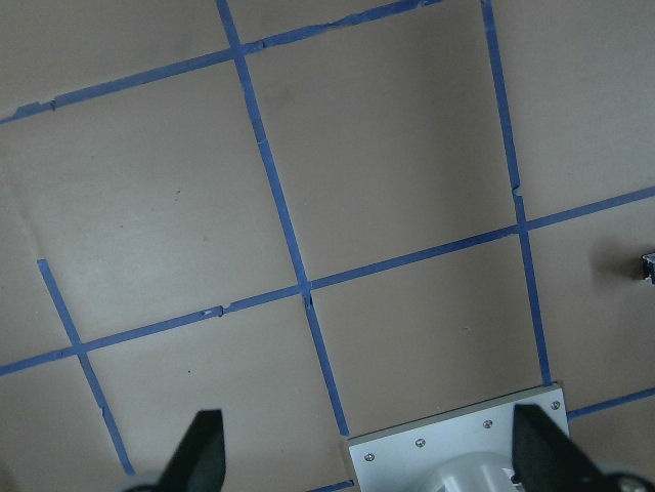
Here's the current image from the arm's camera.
Identify the one closer to the camera: the point at column 612, row 402 or the point at column 467, row 161. Return JSON. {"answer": "point at column 467, row 161"}
What's the z-distance of the point at column 78, row 180 from the camera, in centimeters? Return JSON. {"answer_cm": 46.4}
Taking the point at column 12, row 140 as the reference, how far behind it is the point at column 57, row 408 in depth, in centimeters? Return JSON. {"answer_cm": 7.0}
How far is the point at column 612, row 402 from the point at column 266, row 132, in centimeters? Return JSON. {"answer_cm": 51.0}
